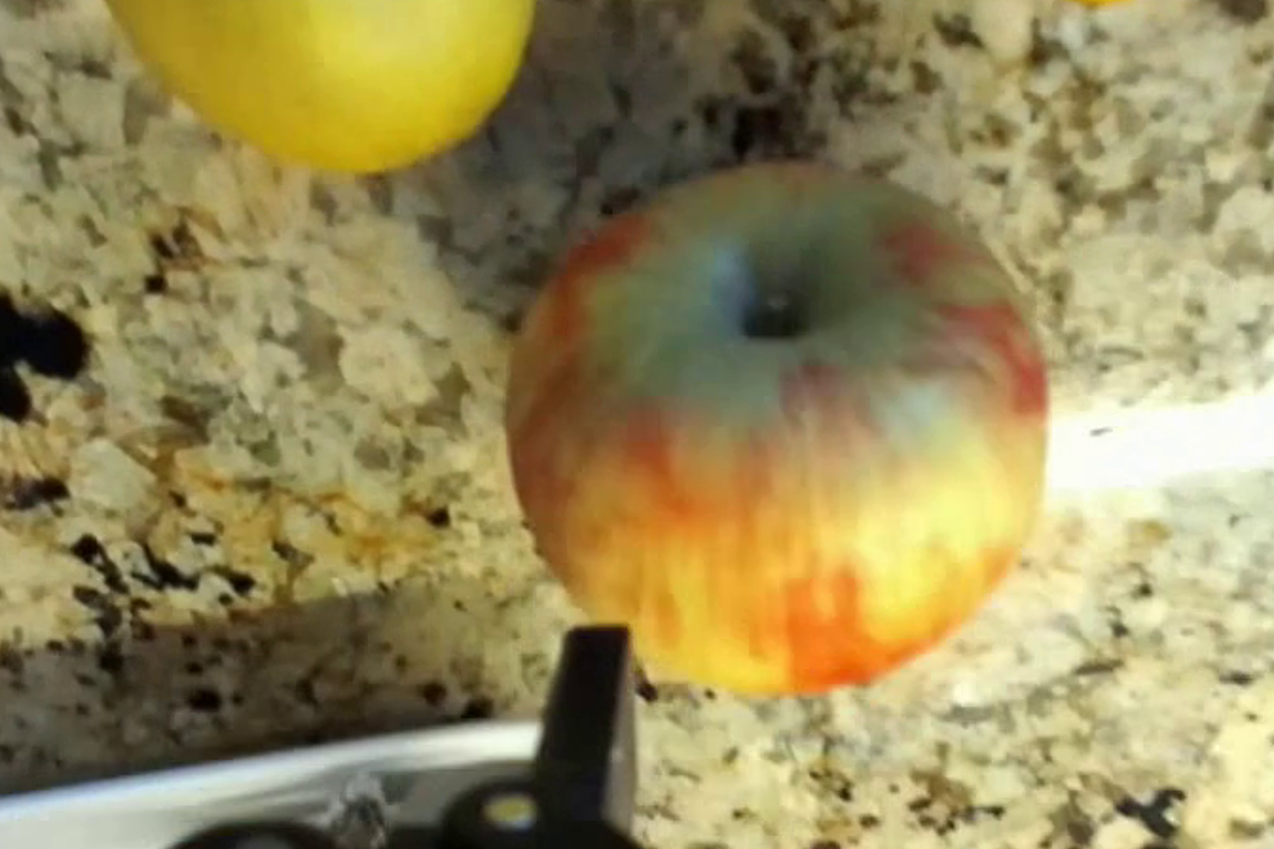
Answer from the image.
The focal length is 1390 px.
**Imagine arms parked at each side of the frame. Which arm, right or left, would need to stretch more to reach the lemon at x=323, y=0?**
right

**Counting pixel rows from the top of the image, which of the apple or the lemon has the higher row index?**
the apple

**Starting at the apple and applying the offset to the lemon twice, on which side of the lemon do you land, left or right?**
left

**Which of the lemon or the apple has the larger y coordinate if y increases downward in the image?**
the apple

